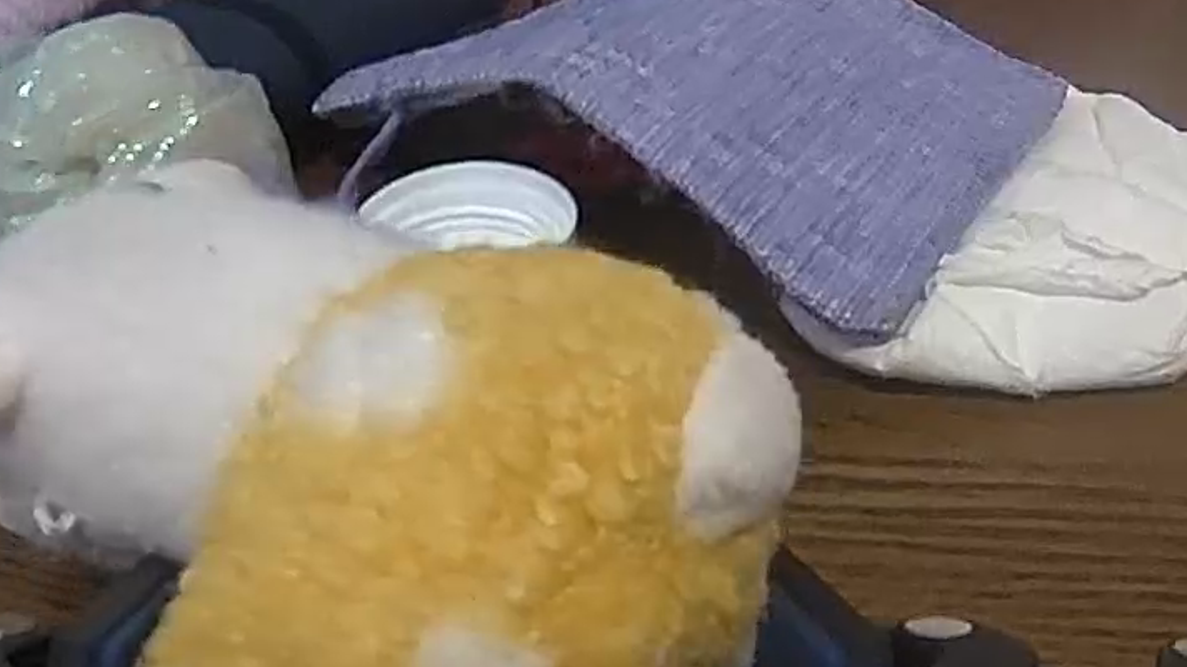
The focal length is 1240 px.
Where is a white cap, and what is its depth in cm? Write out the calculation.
Pixel: (519, 197)
Endpoints: (362, 205), (575, 205)
Apparent size = 575 - 362 = 213 px
Actual size ≈ 4.0 cm
Depth = focal length · actual size / apparent size = 1240 · 4.0 / 213 = 23.3 cm
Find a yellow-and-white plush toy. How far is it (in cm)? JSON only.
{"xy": [472, 506], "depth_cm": 10.3}
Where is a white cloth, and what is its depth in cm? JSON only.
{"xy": [1102, 272], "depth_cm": 19.4}
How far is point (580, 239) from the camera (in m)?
0.244
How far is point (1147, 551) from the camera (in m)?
0.167
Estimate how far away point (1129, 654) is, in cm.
15.2
